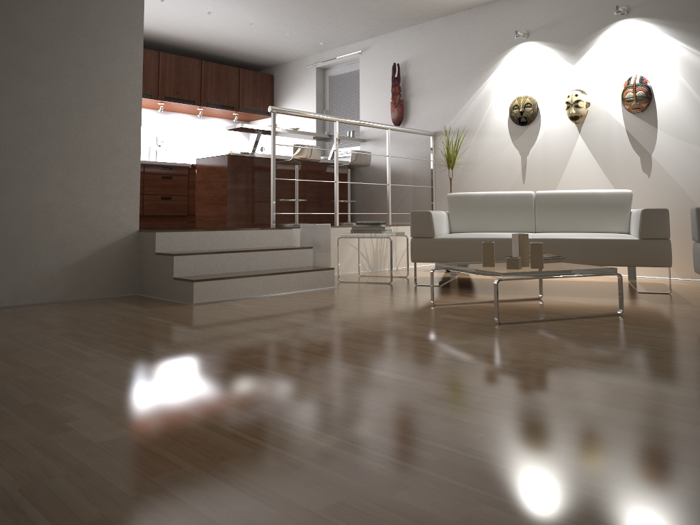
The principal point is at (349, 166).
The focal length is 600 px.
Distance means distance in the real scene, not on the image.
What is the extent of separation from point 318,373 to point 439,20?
18.0ft

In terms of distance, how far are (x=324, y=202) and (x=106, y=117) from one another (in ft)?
11.5

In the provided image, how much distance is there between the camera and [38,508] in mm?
1097

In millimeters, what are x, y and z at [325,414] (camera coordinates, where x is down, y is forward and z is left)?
(666, 1608, 65)

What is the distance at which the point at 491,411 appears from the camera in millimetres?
1629

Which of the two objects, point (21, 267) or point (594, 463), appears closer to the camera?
point (594, 463)

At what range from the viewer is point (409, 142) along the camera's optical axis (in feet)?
23.2

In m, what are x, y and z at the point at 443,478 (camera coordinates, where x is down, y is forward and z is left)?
(0.63, 1.21, -0.19)

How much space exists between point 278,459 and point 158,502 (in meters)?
0.28

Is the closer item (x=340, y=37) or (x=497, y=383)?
(x=497, y=383)

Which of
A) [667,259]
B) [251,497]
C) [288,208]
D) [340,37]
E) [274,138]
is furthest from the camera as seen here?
[340,37]

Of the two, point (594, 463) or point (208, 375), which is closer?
point (594, 463)

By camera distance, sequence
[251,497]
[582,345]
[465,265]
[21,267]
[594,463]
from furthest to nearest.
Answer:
[21,267] → [465,265] → [582,345] → [594,463] → [251,497]

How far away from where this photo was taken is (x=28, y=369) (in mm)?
2115

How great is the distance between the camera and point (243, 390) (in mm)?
1838

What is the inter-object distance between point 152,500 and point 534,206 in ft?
13.8

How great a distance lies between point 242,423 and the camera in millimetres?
1543

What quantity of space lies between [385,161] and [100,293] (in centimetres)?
401

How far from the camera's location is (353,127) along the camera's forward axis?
795cm

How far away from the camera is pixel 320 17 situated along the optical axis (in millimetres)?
6807

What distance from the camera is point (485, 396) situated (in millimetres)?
1766

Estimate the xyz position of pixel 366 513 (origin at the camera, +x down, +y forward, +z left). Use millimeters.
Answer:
(619, 1070, -29)

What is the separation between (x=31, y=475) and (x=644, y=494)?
4.01 ft
